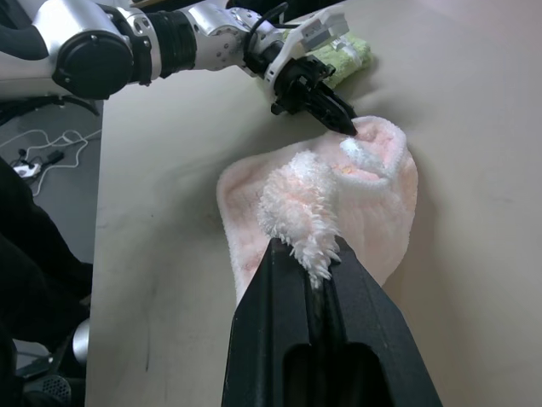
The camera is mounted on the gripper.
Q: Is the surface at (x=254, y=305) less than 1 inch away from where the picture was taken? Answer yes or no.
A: no
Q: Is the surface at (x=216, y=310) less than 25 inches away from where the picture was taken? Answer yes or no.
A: yes
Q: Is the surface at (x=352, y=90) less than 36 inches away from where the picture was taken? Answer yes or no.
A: yes
